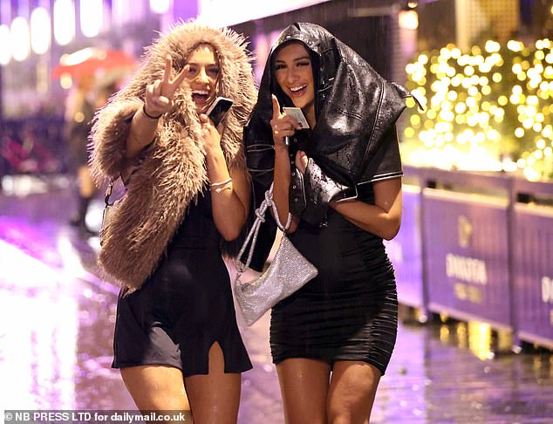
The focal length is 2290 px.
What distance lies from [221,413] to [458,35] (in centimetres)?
1402

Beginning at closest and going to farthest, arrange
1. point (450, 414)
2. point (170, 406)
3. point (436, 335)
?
point (170, 406) → point (450, 414) → point (436, 335)

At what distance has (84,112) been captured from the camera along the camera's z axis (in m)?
32.8

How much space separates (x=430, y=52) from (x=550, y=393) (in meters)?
8.26

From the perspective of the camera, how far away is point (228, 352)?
870 cm

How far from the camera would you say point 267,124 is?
869 cm

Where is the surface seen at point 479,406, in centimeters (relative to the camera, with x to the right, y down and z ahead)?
(124, 118, 1396)

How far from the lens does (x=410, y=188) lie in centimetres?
2020

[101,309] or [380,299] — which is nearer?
[380,299]

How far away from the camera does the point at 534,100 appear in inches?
770

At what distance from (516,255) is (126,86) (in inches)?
322

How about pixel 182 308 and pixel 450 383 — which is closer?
pixel 182 308

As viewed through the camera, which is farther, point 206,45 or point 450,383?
point 450,383

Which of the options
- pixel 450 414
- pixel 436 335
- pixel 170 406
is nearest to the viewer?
pixel 170 406

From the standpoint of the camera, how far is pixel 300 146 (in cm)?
877

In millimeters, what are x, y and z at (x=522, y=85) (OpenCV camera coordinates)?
(2141, -1107, 19937)

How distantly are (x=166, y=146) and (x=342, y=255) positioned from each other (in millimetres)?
828

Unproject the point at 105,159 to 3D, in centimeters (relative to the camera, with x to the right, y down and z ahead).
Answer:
(-66, -20, 876)

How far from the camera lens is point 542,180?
16.4 meters

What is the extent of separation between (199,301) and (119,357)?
14.4 inches

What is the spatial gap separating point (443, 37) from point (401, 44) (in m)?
0.43

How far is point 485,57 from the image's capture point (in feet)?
68.2

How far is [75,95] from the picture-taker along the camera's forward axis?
34187 millimetres
